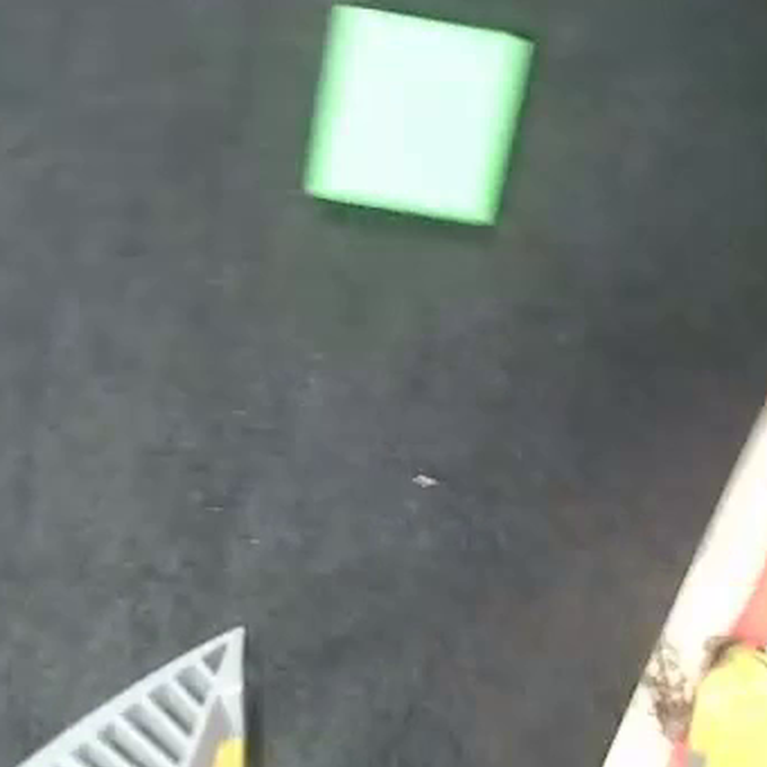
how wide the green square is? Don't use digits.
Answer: Four centimetres
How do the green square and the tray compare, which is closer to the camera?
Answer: The green square
